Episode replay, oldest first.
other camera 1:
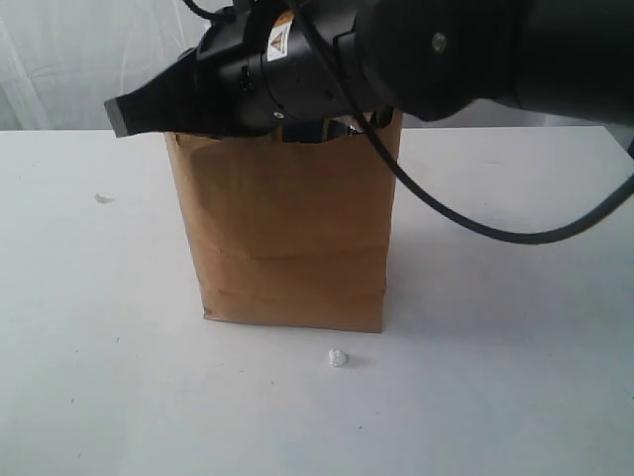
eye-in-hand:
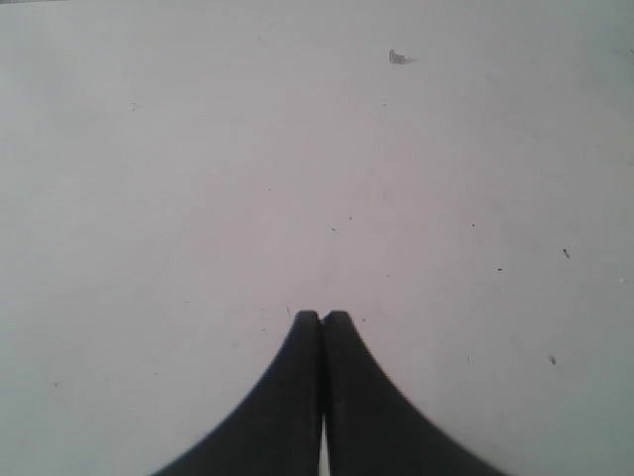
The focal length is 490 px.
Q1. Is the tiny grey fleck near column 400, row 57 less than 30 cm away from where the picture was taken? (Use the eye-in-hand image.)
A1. Nope

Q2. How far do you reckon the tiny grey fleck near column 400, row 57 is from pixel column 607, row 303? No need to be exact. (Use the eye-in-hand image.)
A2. Around 31 cm

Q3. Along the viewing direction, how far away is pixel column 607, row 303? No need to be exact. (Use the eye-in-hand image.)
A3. Around 27 cm

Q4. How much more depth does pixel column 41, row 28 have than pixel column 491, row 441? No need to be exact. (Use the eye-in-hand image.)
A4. Around 42 cm

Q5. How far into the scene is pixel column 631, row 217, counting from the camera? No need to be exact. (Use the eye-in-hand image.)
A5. Around 31 cm

